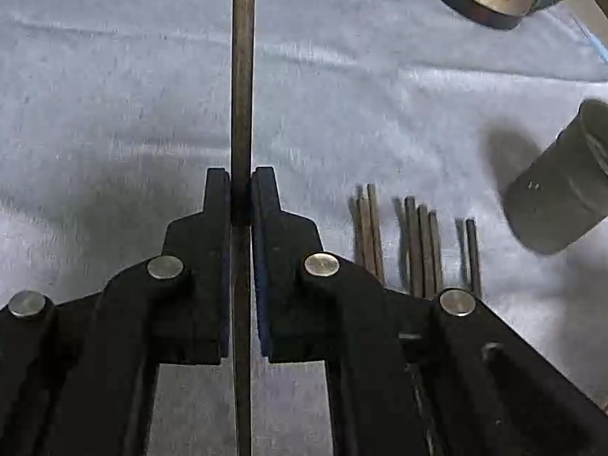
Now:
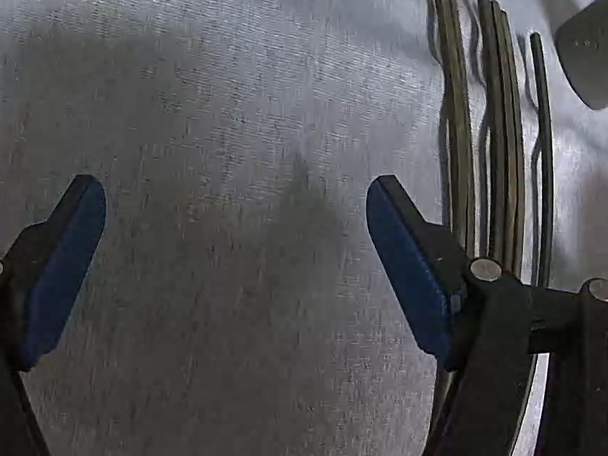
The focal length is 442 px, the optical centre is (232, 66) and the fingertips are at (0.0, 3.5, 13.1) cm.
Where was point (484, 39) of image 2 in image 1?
[409, 248]
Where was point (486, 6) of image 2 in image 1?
[412, 216]
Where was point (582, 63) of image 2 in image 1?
[525, 222]
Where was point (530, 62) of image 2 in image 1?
[465, 245]
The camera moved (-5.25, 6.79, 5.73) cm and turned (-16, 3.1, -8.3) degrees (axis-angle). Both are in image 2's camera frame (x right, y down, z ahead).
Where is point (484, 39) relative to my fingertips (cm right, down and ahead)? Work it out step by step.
In image 1: (409, 248)
Lens distortion: too large to triangulate
Estimated depth ≈ 21.2 cm
Right of the camera ≈ 13.8 cm
Down from the camera ≈ -1.5 cm
Offset = (right, down, depth) − fingertips = (13.8, -1.5, 21.2) − (0.0, 3.5, 13.1) = (13.8, -5.0, 8.1) cm
Between the fingers? no
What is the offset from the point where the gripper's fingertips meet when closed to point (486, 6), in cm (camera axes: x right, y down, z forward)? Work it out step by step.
In image 1: (412, 216)
Lens distortion: too large to triangulate
Estimated depth ≈ 21.8 cm
Right of the camera ≈ 14.3 cm
Down from the camera ≈ -3.4 cm
Offset = (right, down, depth) − fingertips = (14.3, -3.4, 21.8) − (0.0, 3.5, 13.1) = (14.3, -6.9, 8.7) cm
Between the fingers? no
